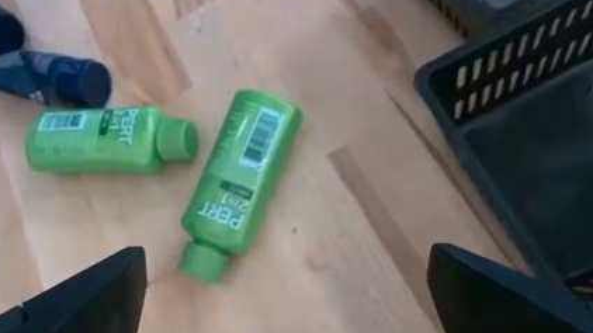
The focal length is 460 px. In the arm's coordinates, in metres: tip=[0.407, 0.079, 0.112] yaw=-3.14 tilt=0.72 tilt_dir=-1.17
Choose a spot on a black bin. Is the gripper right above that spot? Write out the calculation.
Black bin: at (568, 97)
Spot straight below the gripper: (358, 301)
Offset right in the image ≈ 0.103 m
Offset up in the image ≈ 0.091 m
Image right, in the arm's axes = (cos(yaw), sin(yaw)) = (cos(-3.14), sin(-3.14)) = (-1.000, -0.002)
Image up, in the arm's axes = (-sin(yaw), cos(yaw)) = (0.002, -1.000)
Move = offset right × image right + offset up × image up = 0.103 × (-1.000, -0.002) + 0.091 × (0.002, -1.000) = (-0.103, -0.091) m
New position = tip + move = (0.407, 0.079) + (-0.103, -0.091) = (0.304, -0.012) m
Distance to move = √((-0.103)² + (-0.091)²) = 0.137 m
Lined up (within 0.02 m)? 0.137 ≥ 0.02, so no
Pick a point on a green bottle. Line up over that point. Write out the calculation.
Green bottle: at (259, 132)
Spot straight below the gripper: (358, 301)
Offset right in the image ≈ -0.039 m
Offset up in the image ≈ 0.079 m
Image right, in the arm's axes = (cos(yaw), sin(yaw)) = (cos(-3.14), sin(-3.14)) = (-1.000, -0.002)
Image up, in the arm's axes = (-sin(yaw), cos(yaw)) = (0.002, -1.000)
Move = offset right × image right + offset up × image up = -0.039 × (-1.000, -0.002) + 0.079 × (0.002, -1.000) = (0.039, -0.079) m
New position = tip + move = (0.407, 0.079) + (0.039, -0.079) = (0.446, 0.000) m
Distance to move = √(0.039² + (-0.079)²) = 0.088 m
Lined up already (within 0.02 m)? 0.088 ≥ 0.02, so no
